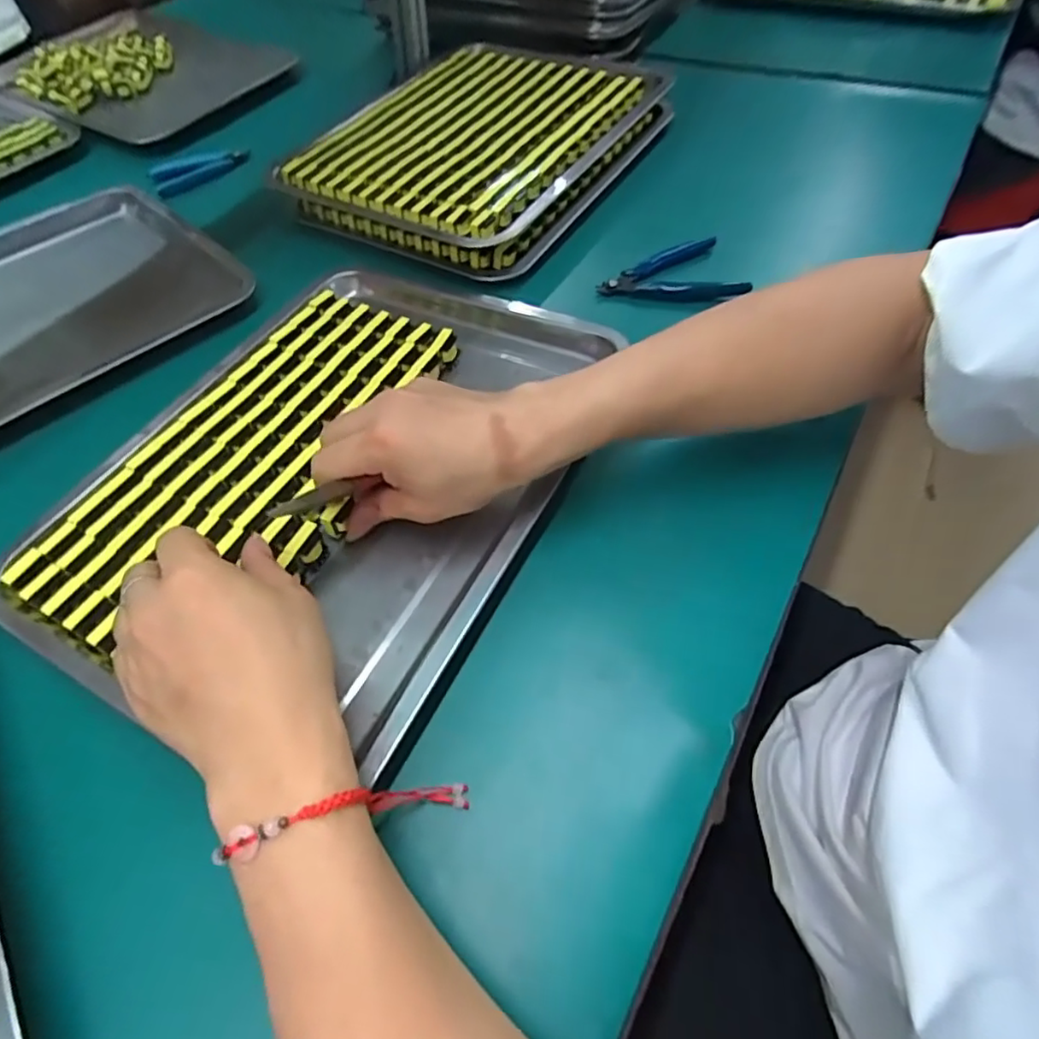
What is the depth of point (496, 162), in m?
0.618
